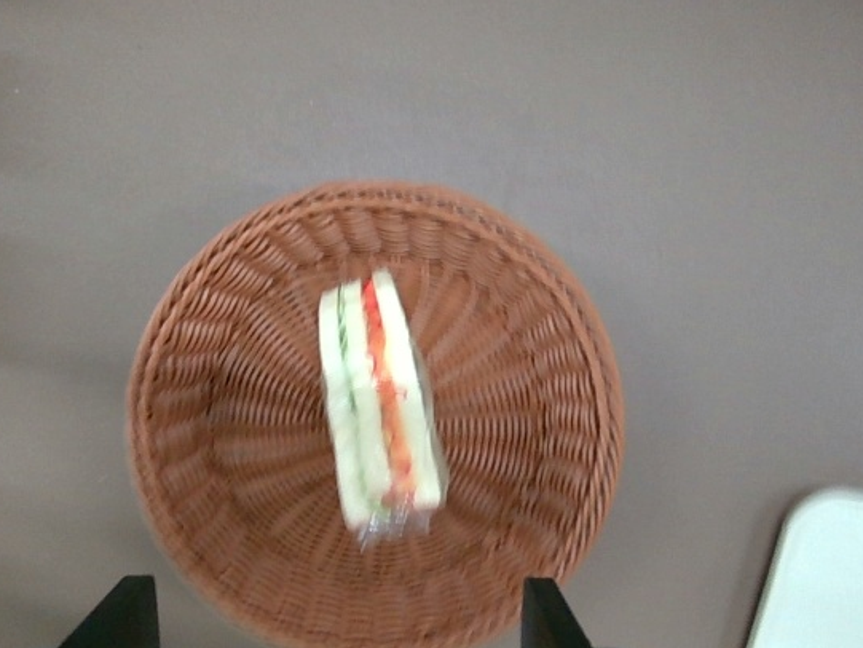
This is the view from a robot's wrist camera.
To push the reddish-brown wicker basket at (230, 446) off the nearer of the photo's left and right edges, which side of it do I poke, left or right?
right
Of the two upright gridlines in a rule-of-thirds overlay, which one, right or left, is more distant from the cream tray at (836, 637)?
left
